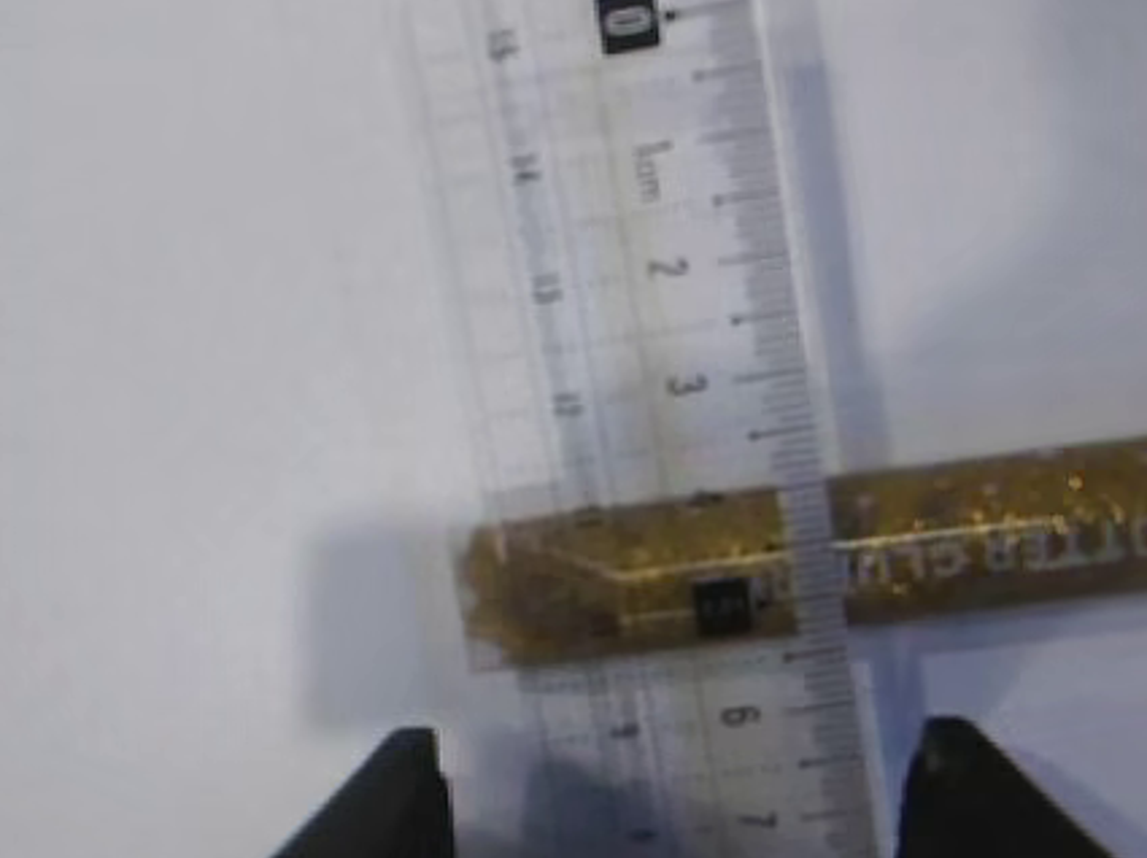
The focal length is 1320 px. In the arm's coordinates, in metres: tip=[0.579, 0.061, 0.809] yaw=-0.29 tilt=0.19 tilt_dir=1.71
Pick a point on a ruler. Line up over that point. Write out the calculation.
Ruler: pixel (605, 90)
Where the gripper would land: (669, 731)
Offset right in the picture ≈ -0.005 m
Offset up in the picture ≈ 0.059 m
Picture right, in the arm's axes = (cos(yaw), sin(yaw)) = (cos(-0.29), sin(-0.29)) = (0.958, -0.286)
Picture up, in the arm's axes = (-sin(yaw), cos(yaw)) = (0.286, 0.958)
Move = offset right × picture right + offset up × picture up = -0.005 × (0.958, -0.286) + 0.059 × (0.286, 0.958) = (0.012, 0.058) m
New position = tip + move = (0.579, 0.061) + (0.012, 0.058) = (0.591, 0.119) m
Distance to move = √(0.012² + 0.058²) = 0.059 m
Lined up before moving (within 0.02 m)? 0.059 ≥ 0.02, so no
